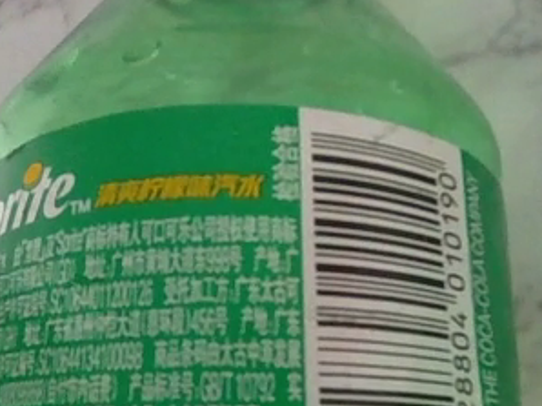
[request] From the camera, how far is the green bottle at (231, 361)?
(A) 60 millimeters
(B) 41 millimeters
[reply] (A)
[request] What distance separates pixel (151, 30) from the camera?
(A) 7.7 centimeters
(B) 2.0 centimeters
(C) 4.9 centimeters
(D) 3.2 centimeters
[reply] (A)
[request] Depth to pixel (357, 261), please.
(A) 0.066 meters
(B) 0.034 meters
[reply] (A)
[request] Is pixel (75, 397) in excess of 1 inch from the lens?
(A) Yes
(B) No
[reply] (A)
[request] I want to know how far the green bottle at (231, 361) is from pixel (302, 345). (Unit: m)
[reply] 0.006 meters
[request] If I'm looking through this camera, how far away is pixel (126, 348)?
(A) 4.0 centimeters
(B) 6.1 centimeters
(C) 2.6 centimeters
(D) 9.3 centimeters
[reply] (B)
